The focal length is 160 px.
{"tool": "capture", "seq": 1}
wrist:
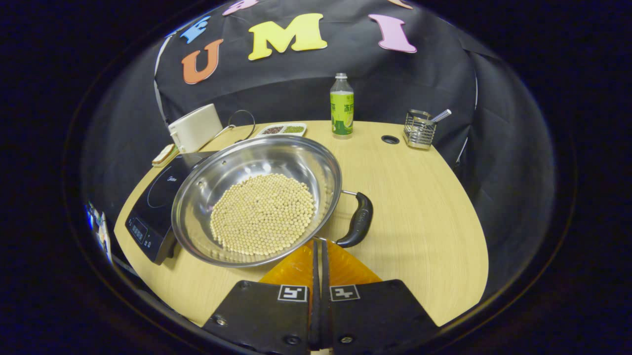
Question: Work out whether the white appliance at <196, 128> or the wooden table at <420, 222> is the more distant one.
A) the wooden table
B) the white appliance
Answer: B

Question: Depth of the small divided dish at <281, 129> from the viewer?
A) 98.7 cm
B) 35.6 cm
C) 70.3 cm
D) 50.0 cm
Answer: D

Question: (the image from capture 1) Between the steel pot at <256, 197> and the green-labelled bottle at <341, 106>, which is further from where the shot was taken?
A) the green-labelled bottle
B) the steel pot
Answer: A

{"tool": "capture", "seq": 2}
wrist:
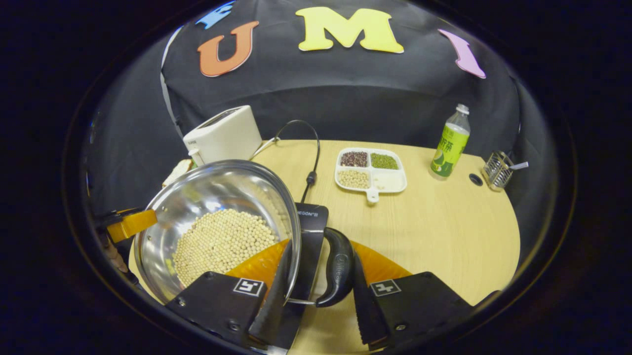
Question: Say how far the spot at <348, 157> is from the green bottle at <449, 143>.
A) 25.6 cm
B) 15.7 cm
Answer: A

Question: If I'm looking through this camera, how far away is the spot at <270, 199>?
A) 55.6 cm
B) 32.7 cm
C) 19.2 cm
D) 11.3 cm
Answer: C

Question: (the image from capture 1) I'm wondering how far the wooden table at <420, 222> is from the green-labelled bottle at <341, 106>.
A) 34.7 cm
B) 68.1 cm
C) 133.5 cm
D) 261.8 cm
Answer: A

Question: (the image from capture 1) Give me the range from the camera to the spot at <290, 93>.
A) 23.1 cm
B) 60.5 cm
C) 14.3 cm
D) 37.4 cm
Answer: B

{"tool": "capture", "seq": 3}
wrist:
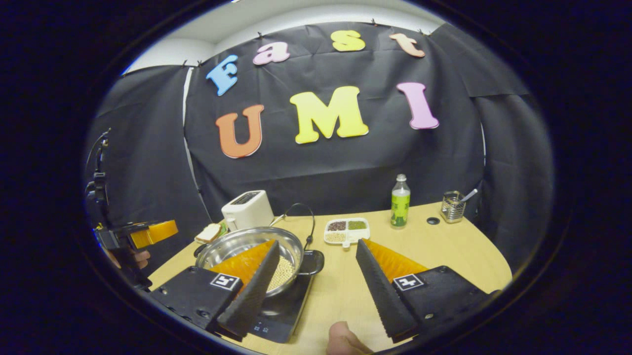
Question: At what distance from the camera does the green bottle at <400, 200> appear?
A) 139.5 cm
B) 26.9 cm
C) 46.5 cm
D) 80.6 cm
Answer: C

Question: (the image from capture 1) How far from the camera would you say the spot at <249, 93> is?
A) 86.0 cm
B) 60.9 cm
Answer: B

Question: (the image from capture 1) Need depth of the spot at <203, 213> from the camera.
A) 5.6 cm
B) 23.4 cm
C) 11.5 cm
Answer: B

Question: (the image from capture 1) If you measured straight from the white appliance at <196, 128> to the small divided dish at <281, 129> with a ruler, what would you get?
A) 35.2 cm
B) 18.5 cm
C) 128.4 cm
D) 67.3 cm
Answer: A

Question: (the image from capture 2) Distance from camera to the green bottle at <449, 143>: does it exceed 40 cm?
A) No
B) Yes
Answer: A

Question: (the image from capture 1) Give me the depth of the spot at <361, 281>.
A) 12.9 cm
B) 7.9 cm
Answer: B

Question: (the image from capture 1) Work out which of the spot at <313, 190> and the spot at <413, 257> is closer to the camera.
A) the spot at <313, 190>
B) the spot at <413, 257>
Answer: B

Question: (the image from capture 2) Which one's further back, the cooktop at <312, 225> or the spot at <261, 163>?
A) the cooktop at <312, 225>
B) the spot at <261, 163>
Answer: B

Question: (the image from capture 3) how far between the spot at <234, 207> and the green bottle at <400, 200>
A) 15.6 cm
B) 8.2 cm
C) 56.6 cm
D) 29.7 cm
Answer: C

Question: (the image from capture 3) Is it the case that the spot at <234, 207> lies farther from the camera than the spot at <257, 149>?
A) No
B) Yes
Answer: A

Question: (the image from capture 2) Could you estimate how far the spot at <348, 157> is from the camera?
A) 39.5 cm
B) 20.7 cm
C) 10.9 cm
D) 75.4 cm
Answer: A

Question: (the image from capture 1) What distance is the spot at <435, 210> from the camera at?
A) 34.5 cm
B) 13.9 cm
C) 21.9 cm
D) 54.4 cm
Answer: C

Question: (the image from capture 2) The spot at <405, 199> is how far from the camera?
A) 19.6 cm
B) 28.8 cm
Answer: B

